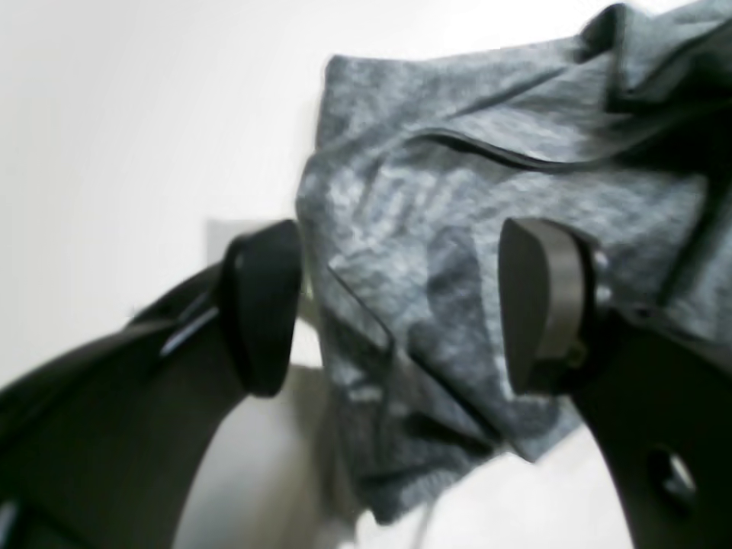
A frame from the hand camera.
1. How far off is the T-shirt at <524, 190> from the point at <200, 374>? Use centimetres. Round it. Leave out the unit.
14
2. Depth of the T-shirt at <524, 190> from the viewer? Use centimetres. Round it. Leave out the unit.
16
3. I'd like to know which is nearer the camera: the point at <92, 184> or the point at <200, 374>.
point at <200, 374>
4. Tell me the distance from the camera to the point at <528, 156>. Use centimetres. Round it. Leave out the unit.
16
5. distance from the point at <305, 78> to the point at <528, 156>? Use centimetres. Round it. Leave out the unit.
10
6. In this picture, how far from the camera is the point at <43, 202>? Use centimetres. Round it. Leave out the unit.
18
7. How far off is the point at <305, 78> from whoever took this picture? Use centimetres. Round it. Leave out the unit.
19
